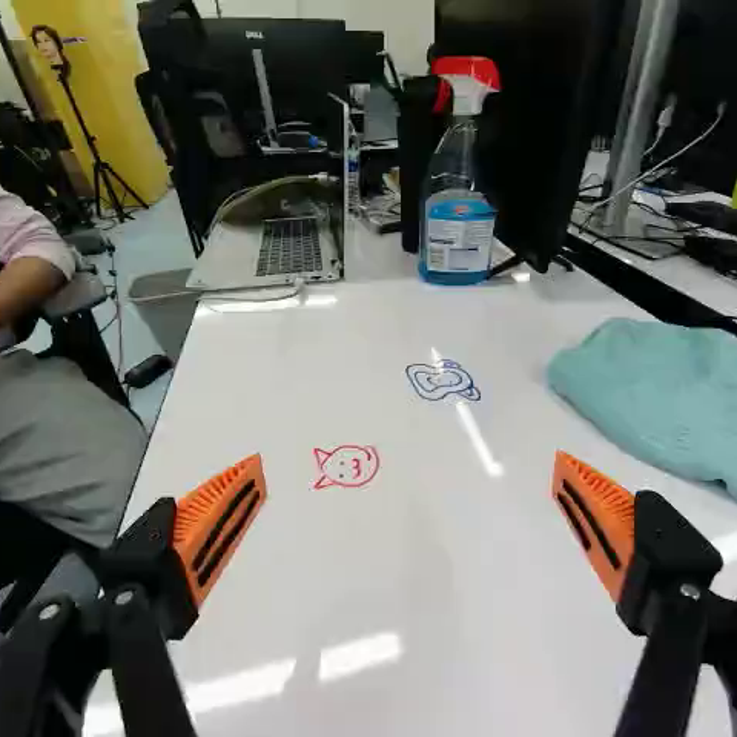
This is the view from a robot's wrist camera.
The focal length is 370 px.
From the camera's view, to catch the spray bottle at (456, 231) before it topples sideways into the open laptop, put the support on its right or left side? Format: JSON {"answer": "left"}
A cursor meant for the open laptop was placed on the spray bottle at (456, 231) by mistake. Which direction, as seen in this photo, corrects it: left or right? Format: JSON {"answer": "left"}
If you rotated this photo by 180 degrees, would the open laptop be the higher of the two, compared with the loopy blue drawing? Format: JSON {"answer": "no"}
